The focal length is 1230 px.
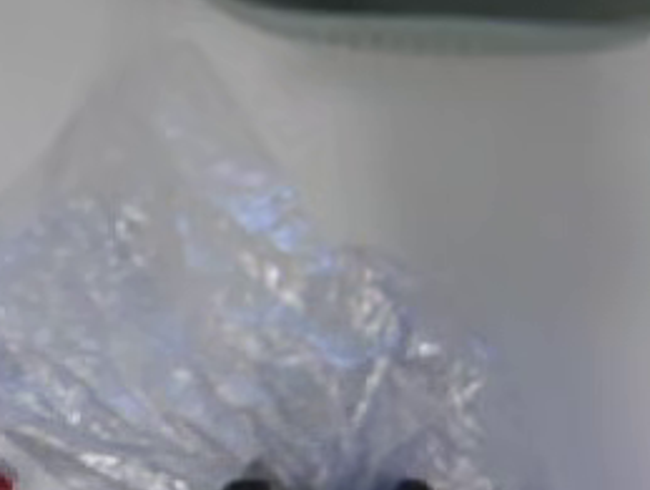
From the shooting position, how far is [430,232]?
365 millimetres

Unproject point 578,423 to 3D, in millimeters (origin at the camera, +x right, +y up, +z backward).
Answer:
(75, -52, -362)

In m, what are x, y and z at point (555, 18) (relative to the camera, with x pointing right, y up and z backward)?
(0.067, 0.066, -0.360)

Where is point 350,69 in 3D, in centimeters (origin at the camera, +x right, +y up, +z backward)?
(0.7, 5.2, -36.7)

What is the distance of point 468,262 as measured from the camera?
1.196ft

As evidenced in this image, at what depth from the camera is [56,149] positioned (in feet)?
1.21

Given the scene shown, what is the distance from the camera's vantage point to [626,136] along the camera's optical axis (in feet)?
1.19

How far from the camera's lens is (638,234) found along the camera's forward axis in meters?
0.36

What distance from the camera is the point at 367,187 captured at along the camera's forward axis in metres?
0.37

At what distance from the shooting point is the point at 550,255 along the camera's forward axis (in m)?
0.36

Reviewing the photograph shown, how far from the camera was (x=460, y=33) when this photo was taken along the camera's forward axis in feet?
0.94

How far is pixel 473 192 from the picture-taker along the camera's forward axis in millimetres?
365
